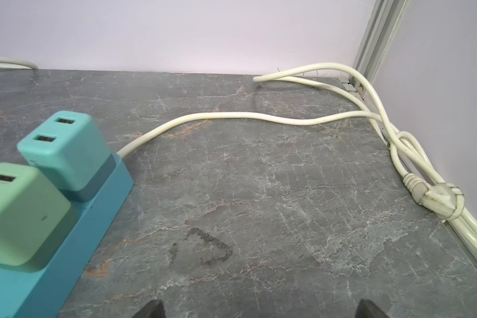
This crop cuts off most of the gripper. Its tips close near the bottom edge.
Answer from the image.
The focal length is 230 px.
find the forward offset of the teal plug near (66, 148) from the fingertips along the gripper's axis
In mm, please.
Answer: 71mm from the fingertips.
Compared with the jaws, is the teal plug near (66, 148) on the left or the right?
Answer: I'd say left.
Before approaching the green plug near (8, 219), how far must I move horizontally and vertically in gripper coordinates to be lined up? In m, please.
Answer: Move the gripper 0.121m to the left and 0.024m up.
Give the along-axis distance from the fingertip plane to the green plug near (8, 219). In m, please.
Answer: The green plug near (8, 219): 0.030m.
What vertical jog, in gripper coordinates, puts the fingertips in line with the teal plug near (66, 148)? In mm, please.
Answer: In the gripper's frame, the vertical correction needed to align with the teal plug near (66, 148) is 45mm up.
